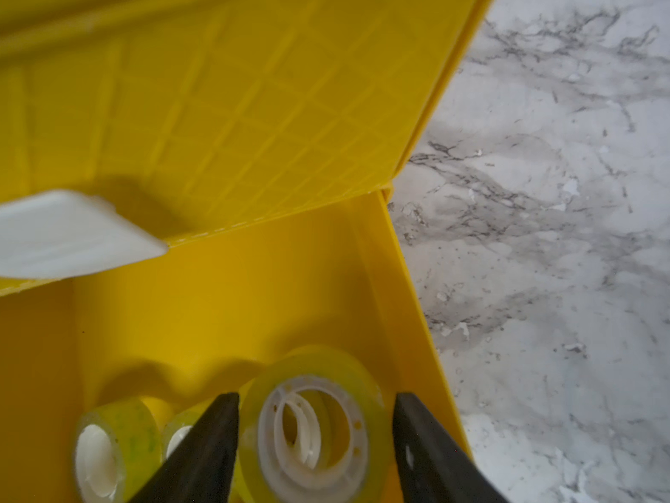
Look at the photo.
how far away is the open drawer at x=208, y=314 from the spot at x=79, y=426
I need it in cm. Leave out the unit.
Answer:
7.9
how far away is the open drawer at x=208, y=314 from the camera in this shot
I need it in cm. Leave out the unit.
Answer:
16.2
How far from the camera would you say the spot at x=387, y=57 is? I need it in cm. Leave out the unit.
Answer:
5.1
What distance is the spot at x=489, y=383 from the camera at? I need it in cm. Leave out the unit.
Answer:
16.8
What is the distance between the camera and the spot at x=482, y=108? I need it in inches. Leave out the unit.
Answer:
8.1
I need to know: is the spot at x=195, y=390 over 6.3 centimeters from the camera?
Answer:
Yes.
